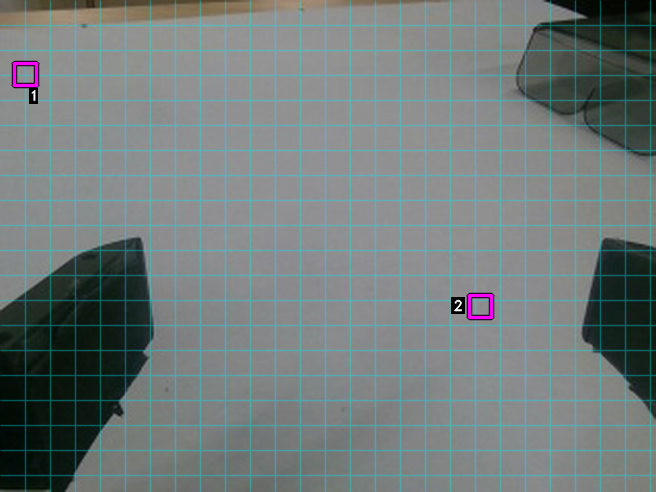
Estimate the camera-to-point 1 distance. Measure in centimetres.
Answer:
26.1
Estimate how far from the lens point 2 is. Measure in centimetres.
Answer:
17.6
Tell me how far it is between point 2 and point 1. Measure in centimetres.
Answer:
28.5
